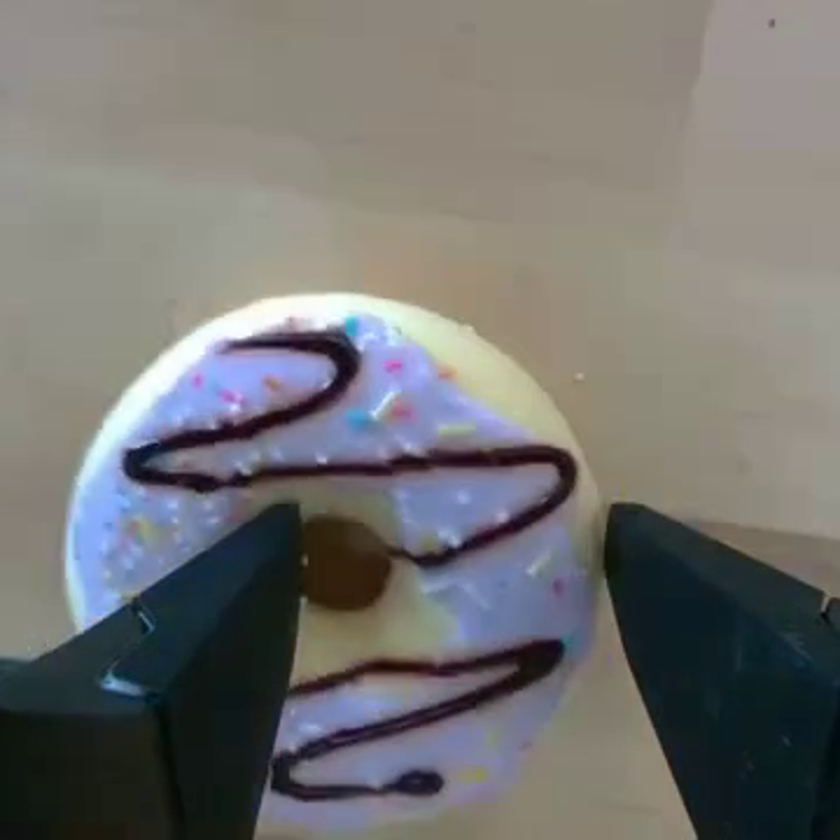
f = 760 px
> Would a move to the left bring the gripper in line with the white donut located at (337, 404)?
Yep.
